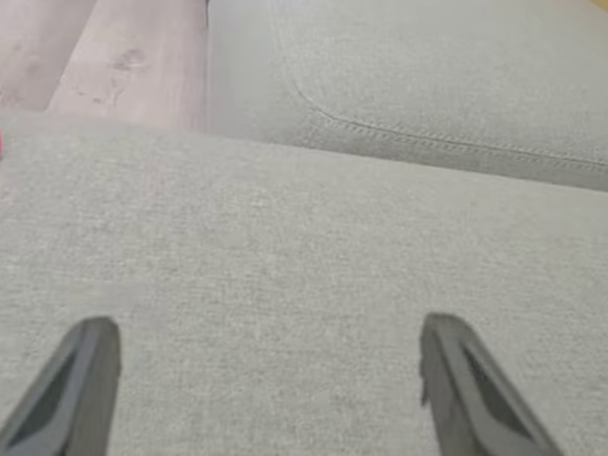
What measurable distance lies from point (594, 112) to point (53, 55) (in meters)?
1.13

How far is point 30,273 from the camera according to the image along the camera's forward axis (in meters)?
0.27

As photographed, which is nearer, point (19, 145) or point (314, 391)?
point (314, 391)

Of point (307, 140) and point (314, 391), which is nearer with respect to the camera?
point (314, 391)

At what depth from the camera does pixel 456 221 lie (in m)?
0.39

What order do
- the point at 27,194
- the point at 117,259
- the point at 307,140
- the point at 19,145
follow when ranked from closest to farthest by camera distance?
the point at 117,259
the point at 27,194
the point at 19,145
the point at 307,140

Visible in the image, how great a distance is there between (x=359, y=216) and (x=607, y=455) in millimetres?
158

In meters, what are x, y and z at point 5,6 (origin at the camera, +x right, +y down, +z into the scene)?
(-0.662, -0.490, 1.679)

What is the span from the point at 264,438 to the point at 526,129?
1.614ft

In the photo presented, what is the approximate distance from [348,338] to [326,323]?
1.1 centimetres

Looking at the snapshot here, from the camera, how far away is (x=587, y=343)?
11.99 inches

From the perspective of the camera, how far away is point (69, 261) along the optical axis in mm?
283

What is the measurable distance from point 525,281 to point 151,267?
163 millimetres

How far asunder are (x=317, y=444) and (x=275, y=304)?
0.224ft

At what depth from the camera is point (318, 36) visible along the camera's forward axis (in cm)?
73.8

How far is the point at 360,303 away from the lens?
0.970ft

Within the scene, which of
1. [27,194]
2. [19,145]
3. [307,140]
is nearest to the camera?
[27,194]

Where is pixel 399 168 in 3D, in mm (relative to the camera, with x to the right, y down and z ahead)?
(56, -34, 450)

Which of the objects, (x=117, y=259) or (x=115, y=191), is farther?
(x=115, y=191)

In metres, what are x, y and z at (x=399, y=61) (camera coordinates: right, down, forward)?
(0.085, -0.147, 0.690)

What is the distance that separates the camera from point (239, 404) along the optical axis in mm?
237

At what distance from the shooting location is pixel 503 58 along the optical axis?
0.74 meters

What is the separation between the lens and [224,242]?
0.32m
